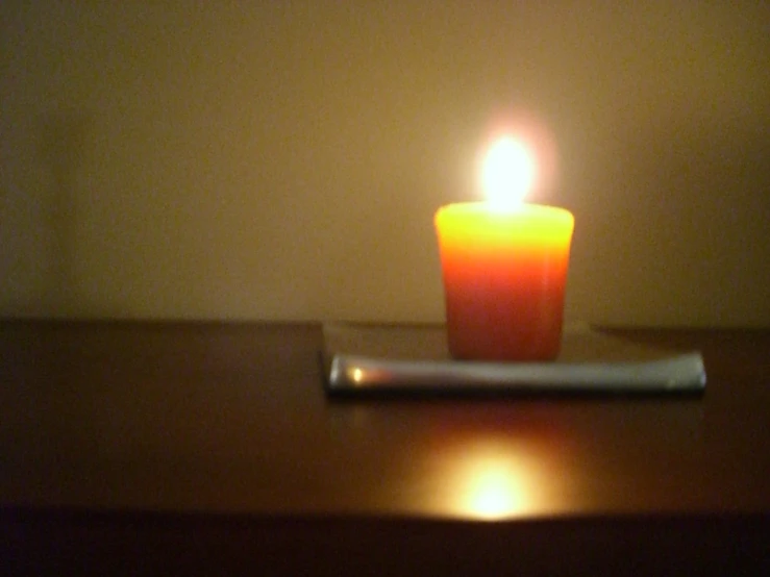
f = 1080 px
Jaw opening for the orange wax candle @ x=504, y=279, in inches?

2 inches

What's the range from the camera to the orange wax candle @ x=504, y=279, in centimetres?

35 centimetres

